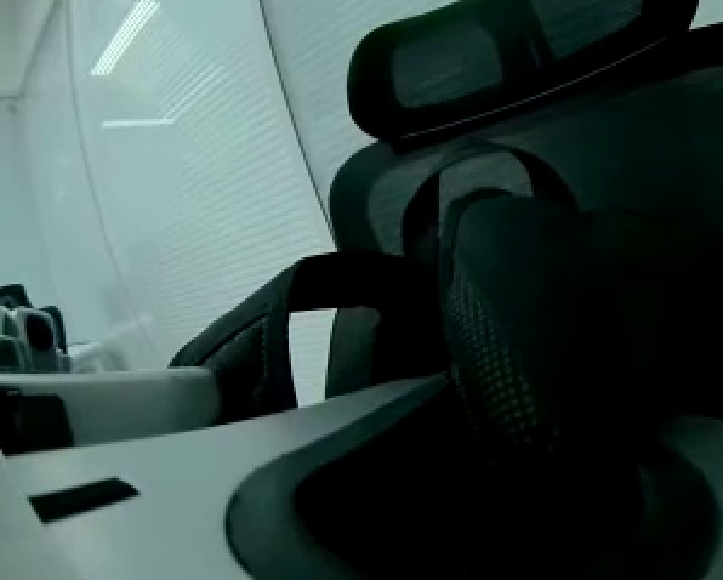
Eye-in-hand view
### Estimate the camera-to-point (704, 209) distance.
About 233 millimeters.

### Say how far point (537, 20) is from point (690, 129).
The distance is about 193 millimeters.

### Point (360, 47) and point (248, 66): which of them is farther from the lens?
Point (248, 66).

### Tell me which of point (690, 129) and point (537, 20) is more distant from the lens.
Point (537, 20) is further away.

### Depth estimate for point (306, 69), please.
I'd say 662 millimeters.

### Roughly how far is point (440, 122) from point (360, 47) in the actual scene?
Roughly 131 millimeters.

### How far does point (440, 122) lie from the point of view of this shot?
Depth: 359 millimeters.

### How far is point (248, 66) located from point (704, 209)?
879 millimeters

